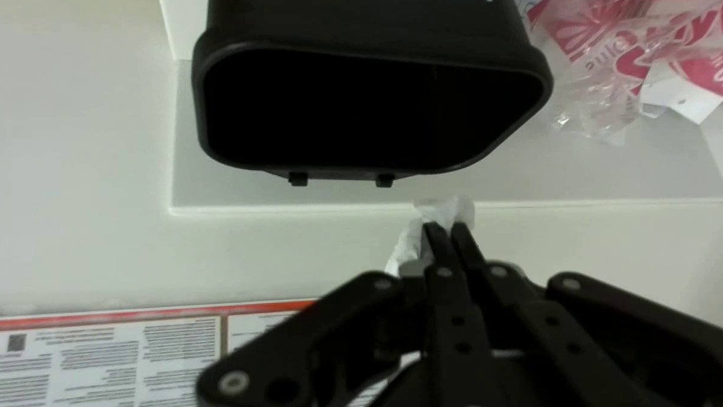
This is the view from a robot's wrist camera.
How far does the camera sit from the spot at [599, 89]?
Answer: Its depth is about 33.5 centimetres.
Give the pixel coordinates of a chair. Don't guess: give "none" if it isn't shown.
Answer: none
How far back from the lens is the spot at [129, 118]?
Answer: The camera is 38.2 centimetres from the spot at [129, 118].
Camera-to-black trash bin seen at [360, 22] range? Don't guess: give "none" if it isn't shown.
Answer: Depth: 20.4 centimetres.
